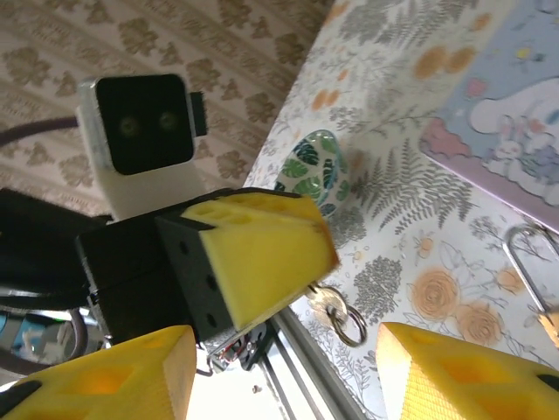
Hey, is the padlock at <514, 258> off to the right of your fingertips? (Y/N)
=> Y
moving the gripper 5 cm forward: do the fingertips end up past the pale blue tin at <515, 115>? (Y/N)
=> N
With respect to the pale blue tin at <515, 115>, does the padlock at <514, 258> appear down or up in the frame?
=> down
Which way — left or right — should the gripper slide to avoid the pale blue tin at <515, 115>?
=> left
